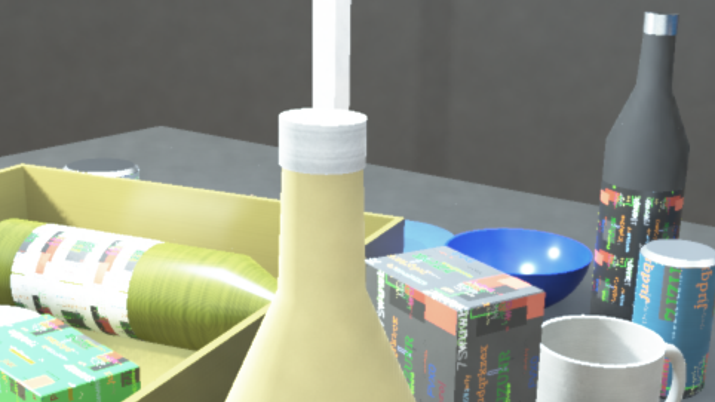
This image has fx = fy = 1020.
* **the box at <465, 395> distance to camera (millimetres):** 562
* **range to the can at <678, 303> (millimetres):** 792
* **proximity winner the bottle at <119, 282> vs the spot at pixel <61, 349>:** spot at pixel <61, 349>
* **the spot at pixel <549, 384> camera range (millimetres):** 669
